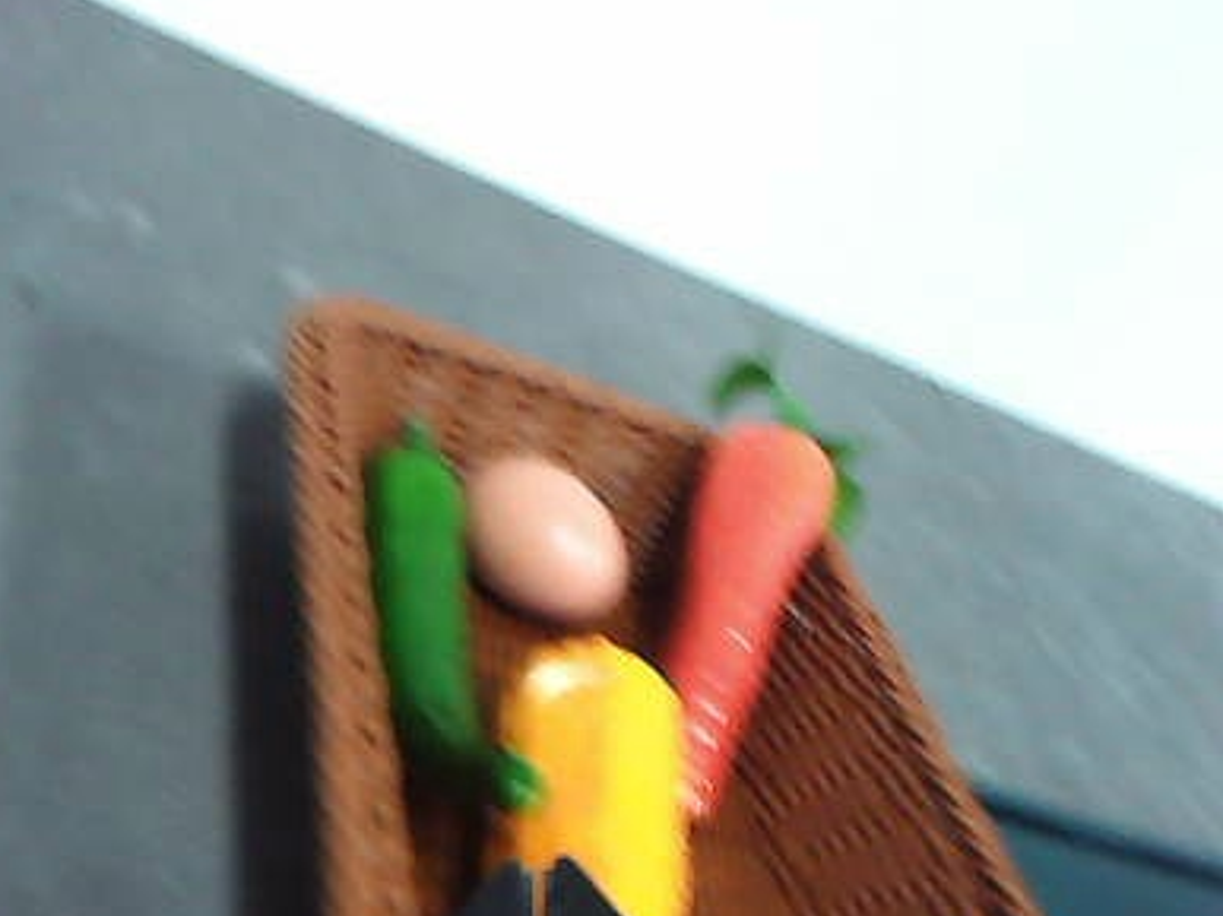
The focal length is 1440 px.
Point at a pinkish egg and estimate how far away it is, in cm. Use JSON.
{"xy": [549, 534], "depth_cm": 42.6}
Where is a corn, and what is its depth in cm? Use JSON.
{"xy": [600, 781], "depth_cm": 33.0}
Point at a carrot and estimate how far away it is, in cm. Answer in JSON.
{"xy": [742, 556], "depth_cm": 43.9}
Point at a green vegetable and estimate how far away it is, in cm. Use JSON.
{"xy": [426, 613], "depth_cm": 38.0}
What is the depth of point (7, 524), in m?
0.381
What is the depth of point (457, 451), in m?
0.462
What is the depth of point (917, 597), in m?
0.638
